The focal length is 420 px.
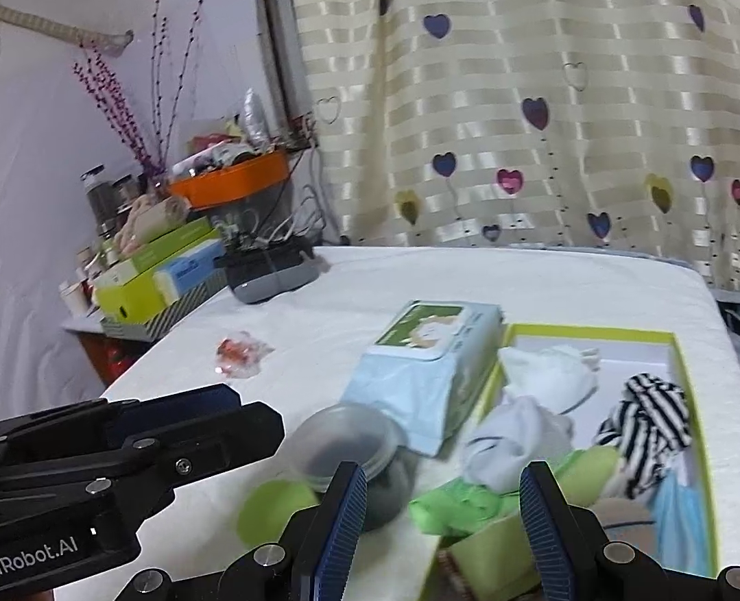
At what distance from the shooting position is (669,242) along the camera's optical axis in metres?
0.64

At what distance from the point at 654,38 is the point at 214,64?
102.2 centimetres

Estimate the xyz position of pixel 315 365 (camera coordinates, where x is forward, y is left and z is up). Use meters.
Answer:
(0.447, 0.059, -0.068)

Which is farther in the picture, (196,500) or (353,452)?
(196,500)

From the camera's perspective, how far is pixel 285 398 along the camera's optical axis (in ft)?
1.34

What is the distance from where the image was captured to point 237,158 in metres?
0.90

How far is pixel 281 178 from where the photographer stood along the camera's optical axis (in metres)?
1.01

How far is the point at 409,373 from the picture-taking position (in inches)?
11.52

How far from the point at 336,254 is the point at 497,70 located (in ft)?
1.46

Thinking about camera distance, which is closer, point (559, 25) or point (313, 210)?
point (559, 25)

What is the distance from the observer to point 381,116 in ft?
2.47

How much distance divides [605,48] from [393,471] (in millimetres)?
710

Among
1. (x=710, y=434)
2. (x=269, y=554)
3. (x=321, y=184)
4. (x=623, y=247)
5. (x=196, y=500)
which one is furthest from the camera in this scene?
(x=321, y=184)

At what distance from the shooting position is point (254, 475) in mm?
321

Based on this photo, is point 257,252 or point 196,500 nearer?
point 196,500

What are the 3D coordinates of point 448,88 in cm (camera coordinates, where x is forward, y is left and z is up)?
(69.0, -12.6, 39.1)

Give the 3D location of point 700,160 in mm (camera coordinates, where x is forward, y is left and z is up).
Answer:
(512, -522, 262)

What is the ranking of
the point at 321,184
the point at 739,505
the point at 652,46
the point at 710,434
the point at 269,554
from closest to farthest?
the point at 269,554 < the point at 739,505 < the point at 710,434 < the point at 652,46 < the point at 321,184

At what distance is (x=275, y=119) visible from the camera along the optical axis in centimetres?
98.7

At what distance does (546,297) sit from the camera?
0.46m

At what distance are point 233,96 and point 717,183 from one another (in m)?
1.10

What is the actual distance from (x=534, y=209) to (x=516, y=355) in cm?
53.0

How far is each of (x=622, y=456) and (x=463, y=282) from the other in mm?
373
